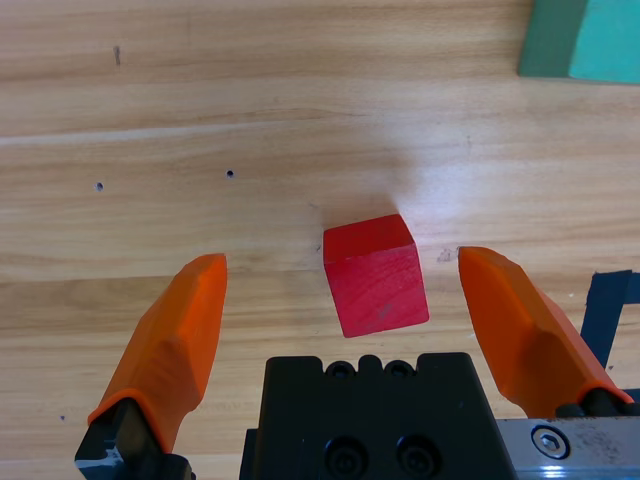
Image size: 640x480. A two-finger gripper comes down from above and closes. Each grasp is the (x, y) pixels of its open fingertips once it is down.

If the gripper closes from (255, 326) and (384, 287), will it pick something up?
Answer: No

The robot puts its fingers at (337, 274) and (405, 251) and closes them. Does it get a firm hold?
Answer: No

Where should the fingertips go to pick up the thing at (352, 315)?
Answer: [[311, 276], [433, 249]]

